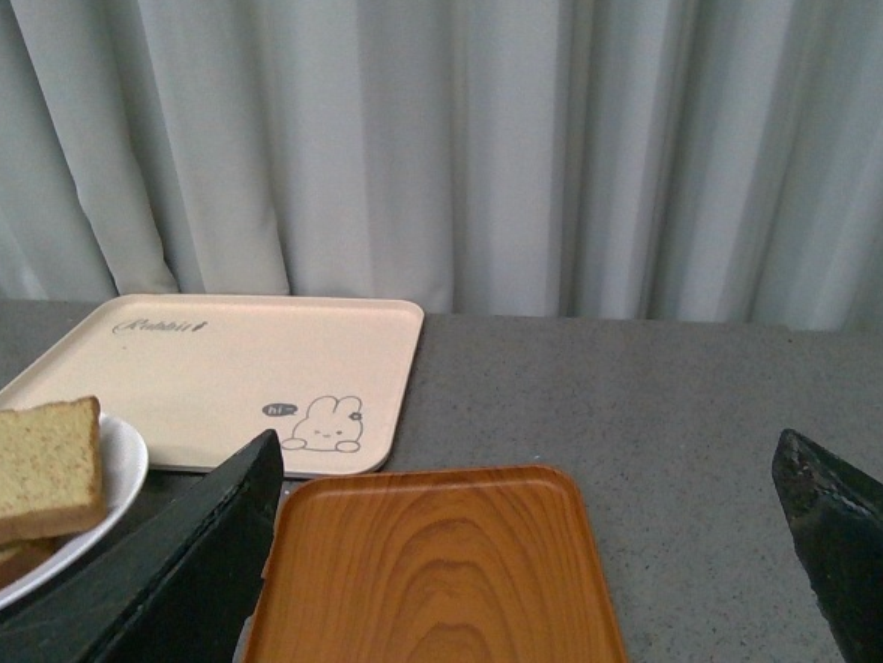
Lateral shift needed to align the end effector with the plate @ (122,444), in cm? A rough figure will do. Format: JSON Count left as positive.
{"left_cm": 26}

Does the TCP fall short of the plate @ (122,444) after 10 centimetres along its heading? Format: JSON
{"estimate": true}

